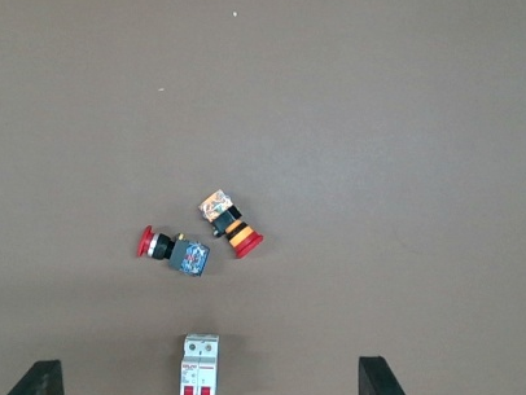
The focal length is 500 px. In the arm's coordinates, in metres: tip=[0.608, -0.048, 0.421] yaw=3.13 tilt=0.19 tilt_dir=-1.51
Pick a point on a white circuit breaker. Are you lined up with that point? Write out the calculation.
White circuit breaker: at (198, 367)
Where the gripper would land: (237, 263)
Offset right in the image: about -0.040 m
Offset up in the image: about -0.101 m
Image right, in the arm's axes = (cos(yaw), sin(yaw)) = (cos(3.13), sin(3.13)) = (-1.000, 0.012)
Image up, in the arm's axes = (-sin(yaw), cos(yaw)) = (-0.012, -1.000)
Move = offset right * image right + offset up * image up = -0.040 * (-1.000, 0.012) + (-0.101) * (-0.012, -1.000) = (0.041, 0.101) m
New position = tip + move = (0.608, -0.048) + (0.041, 0.101) = (0.649, 0.053) m
Distance to move = sqrt(0.041^2 + 0.101^2) = 0.109 m
Lined up (within 0.02 m)? 0.109 >= 0.02, so no
